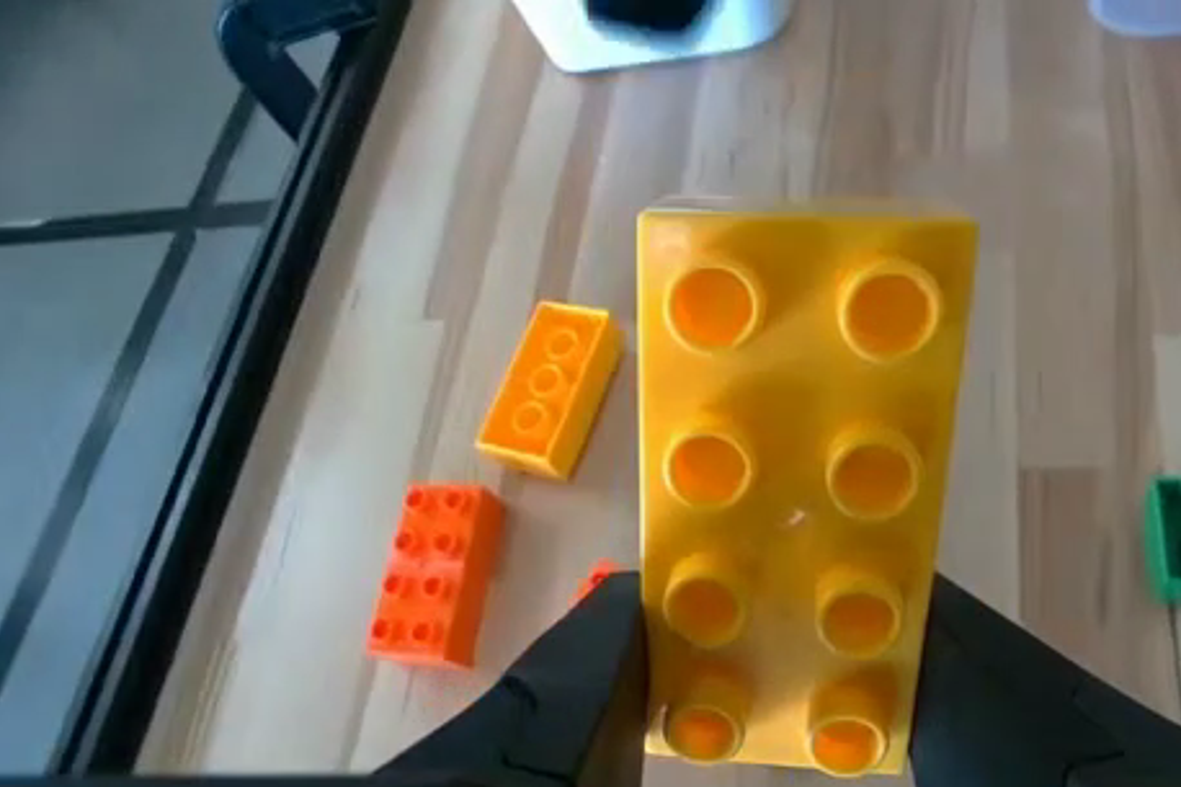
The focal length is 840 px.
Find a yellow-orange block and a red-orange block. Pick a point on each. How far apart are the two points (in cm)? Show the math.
Yellow-orange block: pixel (803, 305), depth ≈ 8.0 cm
Red-orange block: pixel (424, 628), depth ≈ 28.6 cm
Offset in the image plane ≈ 12.5 cm
Depth offset = 28.6 - 8.0 = 20.6 cm
Straight-line distance = √(offset in the image plane² + depth offset²) = √(12.5² + 20.6²) = 24.1 cm
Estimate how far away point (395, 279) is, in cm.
38.7
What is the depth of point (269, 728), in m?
0.309
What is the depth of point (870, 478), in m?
0.084
